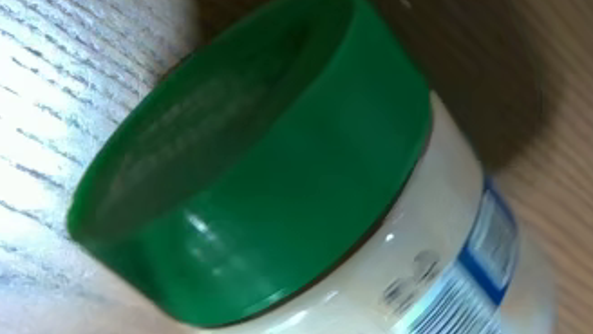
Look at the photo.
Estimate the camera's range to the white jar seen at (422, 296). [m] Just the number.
0.095
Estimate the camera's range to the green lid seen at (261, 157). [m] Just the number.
0.086
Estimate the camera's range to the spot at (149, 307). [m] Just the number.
0.173
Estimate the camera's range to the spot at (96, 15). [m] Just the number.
0.132
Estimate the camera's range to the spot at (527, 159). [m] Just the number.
0.163
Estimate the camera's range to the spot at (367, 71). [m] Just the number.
0.092
